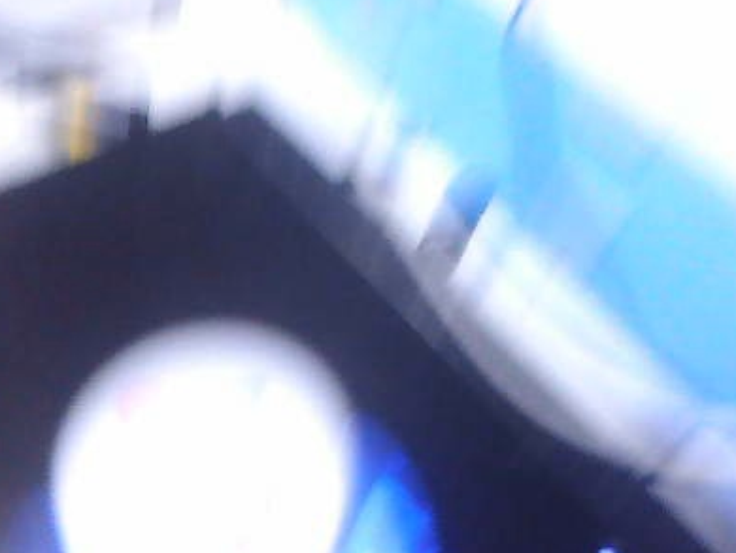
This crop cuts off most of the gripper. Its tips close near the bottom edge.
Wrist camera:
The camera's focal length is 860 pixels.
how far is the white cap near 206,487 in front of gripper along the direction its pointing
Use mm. 131 mm.
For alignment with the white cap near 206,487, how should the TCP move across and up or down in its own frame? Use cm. Left by 4.2 cm, down by 14.6 cm.
